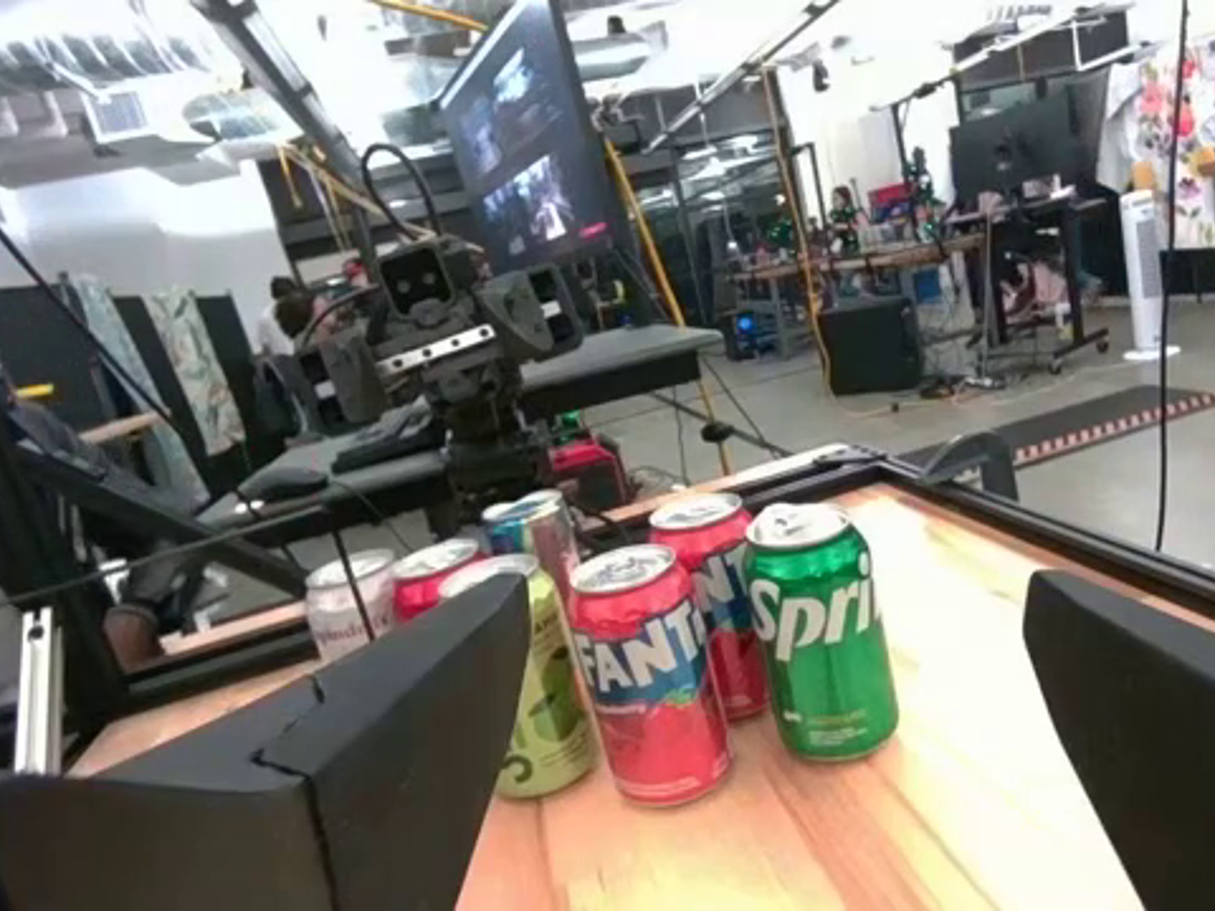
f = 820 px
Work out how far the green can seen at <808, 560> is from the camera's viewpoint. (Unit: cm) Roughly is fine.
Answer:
38 cm.
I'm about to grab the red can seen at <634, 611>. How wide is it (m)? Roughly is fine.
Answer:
0.06 m.
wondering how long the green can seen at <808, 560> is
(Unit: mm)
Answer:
127 mm.
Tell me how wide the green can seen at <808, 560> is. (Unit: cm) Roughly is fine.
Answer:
6 cm.
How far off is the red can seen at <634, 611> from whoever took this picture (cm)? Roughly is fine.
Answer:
38 cm.
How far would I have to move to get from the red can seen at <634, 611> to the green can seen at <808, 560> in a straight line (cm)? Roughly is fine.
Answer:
9 cm.
